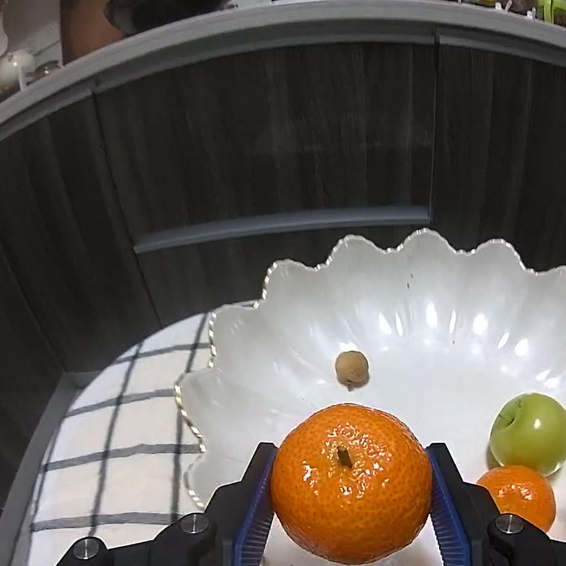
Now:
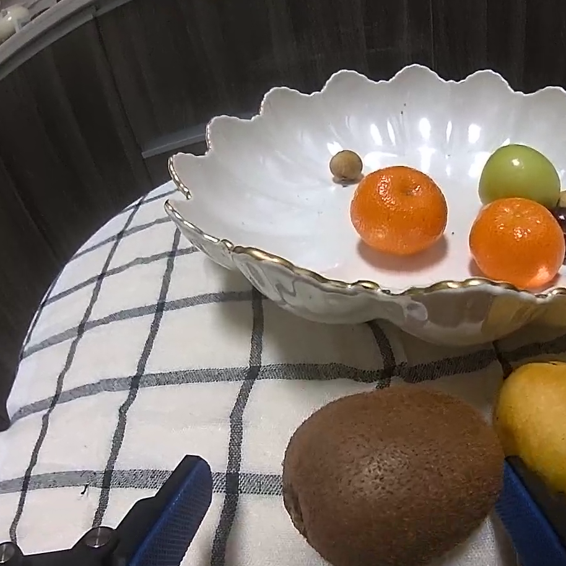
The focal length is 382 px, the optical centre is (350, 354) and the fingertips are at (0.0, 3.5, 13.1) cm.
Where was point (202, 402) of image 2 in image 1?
out of view
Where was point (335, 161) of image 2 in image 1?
[340, 365]
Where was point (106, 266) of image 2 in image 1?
[108, 442]
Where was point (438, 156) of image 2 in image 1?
[442, 349]
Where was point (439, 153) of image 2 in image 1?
[443, 345]
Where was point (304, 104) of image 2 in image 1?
[311, 281]
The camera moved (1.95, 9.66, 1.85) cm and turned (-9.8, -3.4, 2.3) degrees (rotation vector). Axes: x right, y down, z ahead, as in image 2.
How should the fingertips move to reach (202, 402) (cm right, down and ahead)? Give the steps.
Same point in image 1: out of view, so can't triangulate
Depth by eye: about 15.9 cm
Right of the camera: about -6.6 cm
Down from the camera: about 2.1 cm
Offset = (right, down, depth) - fingertips = (-6.6, 2.1, 15.9) - (0.0, 3.5, 13.1) = (-6.6, -1.4, 2.8) cm
Is that point where the fingertips would close? no
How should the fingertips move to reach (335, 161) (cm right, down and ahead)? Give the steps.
Same point in image 1: (340, 365)
Lens distortion: too large to triangulate
Depth by eye: about 24.0 cm
Right of the camera: about -1.1 cm
Down from the camera: about -13.3 cm
Offset = (right, down, depth) - fingertips = (-1.1, -13.3, 24.0) - (0.0, 3.5, 13.1) = (-1.1, -16.8, 10.9) cm
Is that point where the fingertips would close? no
